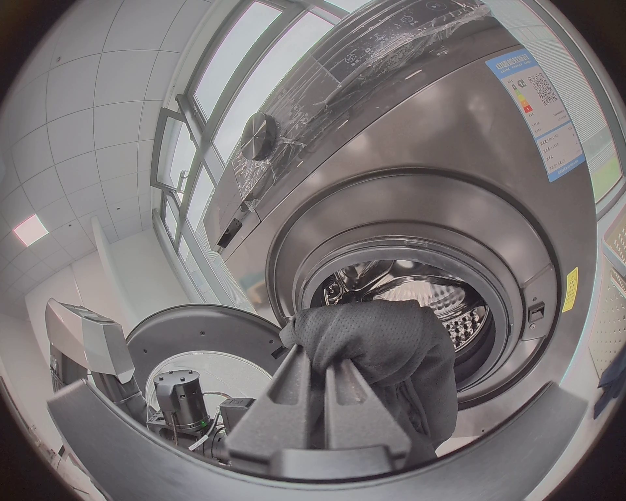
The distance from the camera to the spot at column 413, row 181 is 0.129 meters.
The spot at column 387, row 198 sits 0.149 meters from the camera.
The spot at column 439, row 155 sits 0.105 meters from the camera.
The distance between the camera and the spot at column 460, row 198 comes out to 0.113 meters.
